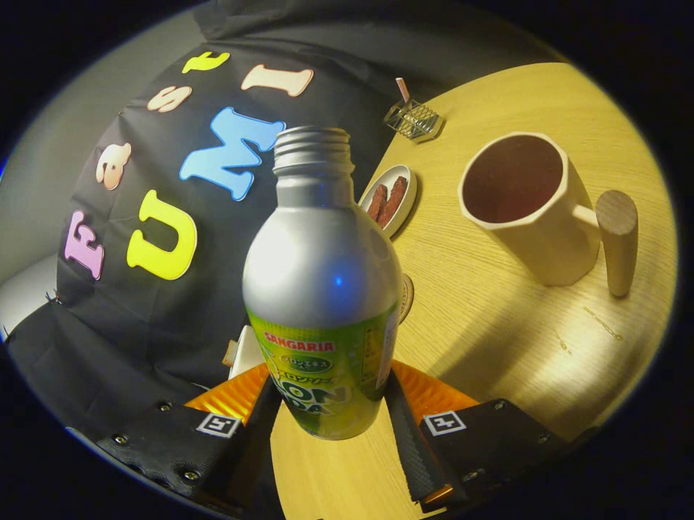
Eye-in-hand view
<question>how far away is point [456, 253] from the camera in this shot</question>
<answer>Roughly 0.269 metres from the viewpoint.</answer>
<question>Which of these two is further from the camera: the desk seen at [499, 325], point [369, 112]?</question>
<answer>I think point [369, 112].</answer>
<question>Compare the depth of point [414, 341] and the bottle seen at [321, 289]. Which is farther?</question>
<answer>The farther one is point [414, 341].</answer>
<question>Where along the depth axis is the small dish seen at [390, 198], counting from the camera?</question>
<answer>0.464 metres or so.</answer>
